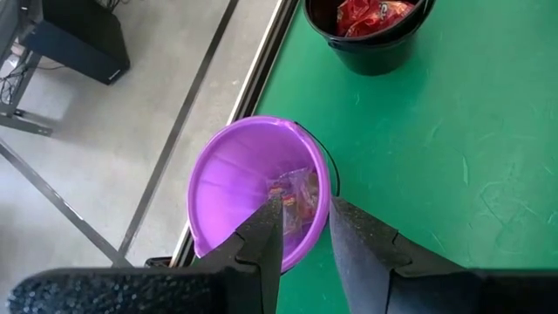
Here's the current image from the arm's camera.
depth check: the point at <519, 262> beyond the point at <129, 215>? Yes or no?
No.
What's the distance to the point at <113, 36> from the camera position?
About 2.1 m from the camera.
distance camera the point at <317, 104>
Roughly 0.4 m from the viewpoint.
